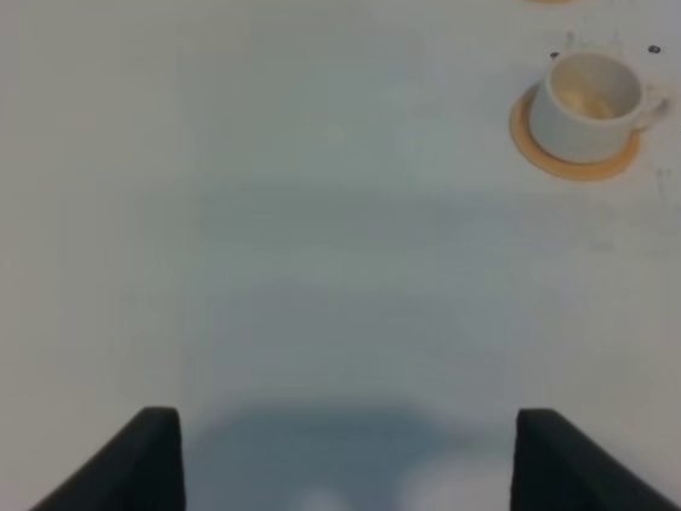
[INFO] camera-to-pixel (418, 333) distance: 34.8 cm
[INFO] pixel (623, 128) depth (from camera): 37.2 cm
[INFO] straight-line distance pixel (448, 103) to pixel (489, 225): 8.6 cm
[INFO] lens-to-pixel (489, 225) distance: 38.3 cm
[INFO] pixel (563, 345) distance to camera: 34.7 cm
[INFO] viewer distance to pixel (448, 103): 42.8 cm
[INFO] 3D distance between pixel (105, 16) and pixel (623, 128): 31.3 cm
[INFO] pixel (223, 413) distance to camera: 32.5 cm
